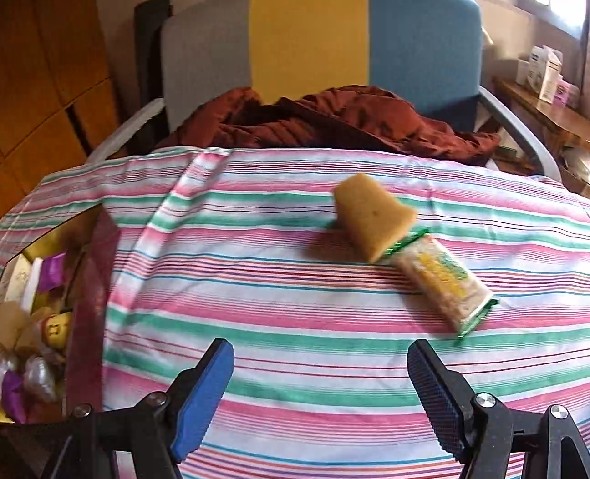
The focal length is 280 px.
1. Can you tell how far the spot at pixel (405, 177) is from the camera?
Approximately 35.0 cm.
2. Can you tell how far the spot at pixel (231, 363) is from the camera?
Approximately 10.8 cm.
3. Can you tell how far the spot at pixel (283, 356) is from the camera?
Approximately 20.8 cm.
4. Can you tell how far the spot at pixel (329, 450) is from the camera?
Approximately 15.2 cm.
5. Can you tell how far the spot at pixel (381, 402) is from the camera?
Approximately 17.3 cm.
6. Can you tell how far the spot at pixel (450, 88) is from the camera?
Approximately 69.6 cm.
